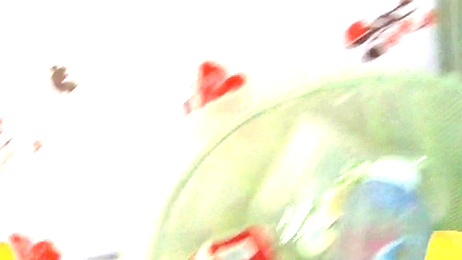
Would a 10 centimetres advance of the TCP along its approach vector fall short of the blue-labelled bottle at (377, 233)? yes
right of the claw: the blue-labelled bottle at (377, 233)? yes
